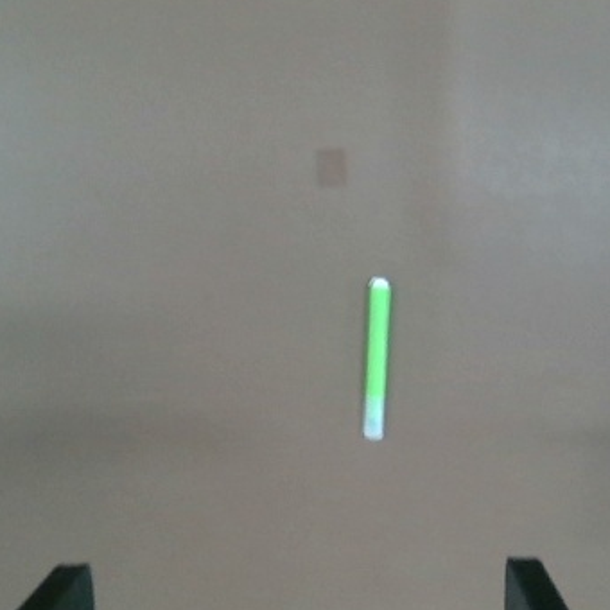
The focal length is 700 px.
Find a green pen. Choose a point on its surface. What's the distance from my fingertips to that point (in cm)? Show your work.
Where the fingertips would meet: at (302, 573), depth ~ 16.4 cm
Green pen: at (379, 286), depth ~ 56.9 cm
Forward = object depth - fingertip depth = 56.9 - 16.4 = 40.5 cm
Right of the fingertips ~ 3.7 cm
Down from the fingertips ~ -8.3 cm
Total distance = sqrt(forward**2 + right**2 + down**2) = sqrt(40.5**2 + 3.7**2 + (-8.3)**2) = 41.5 cm
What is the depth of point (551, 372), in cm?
59.1
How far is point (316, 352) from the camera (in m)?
0.578
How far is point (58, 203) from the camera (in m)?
0.553
